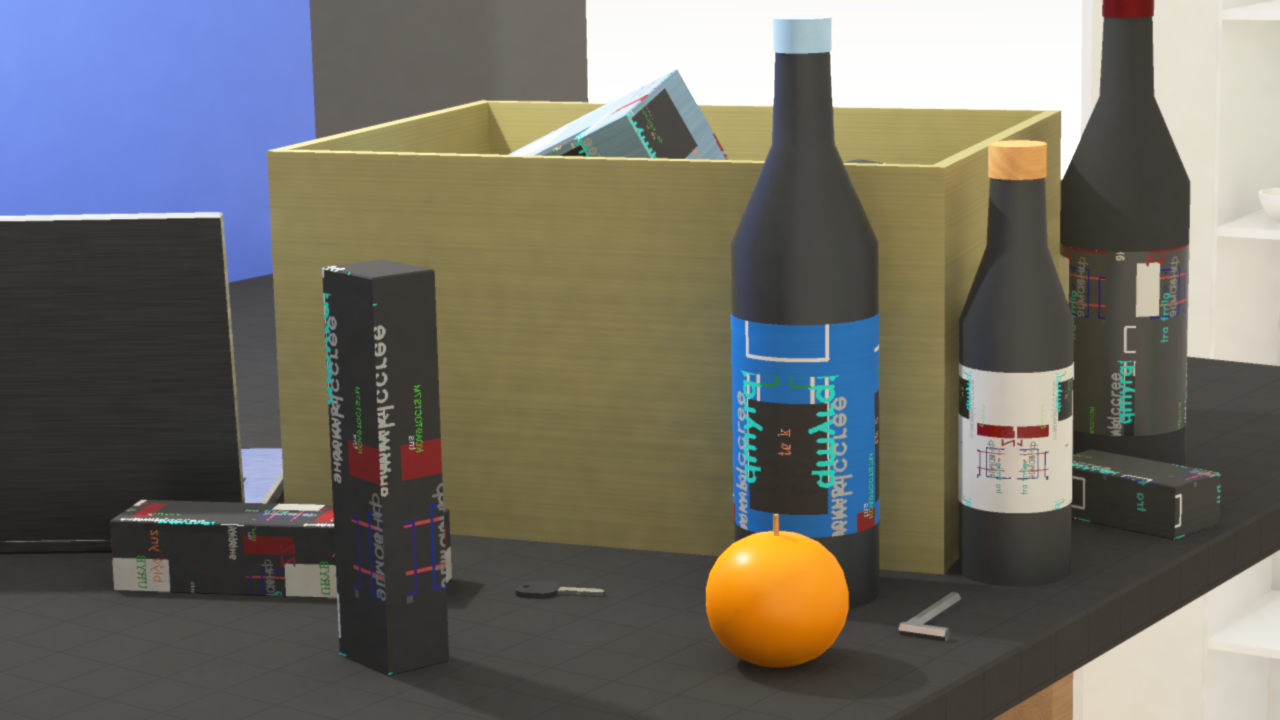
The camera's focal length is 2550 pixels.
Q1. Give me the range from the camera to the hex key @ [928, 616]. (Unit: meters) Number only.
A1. 1.28

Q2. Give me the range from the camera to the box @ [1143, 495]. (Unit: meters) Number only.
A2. 1.44

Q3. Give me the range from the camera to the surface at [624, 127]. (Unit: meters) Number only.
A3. 1.45

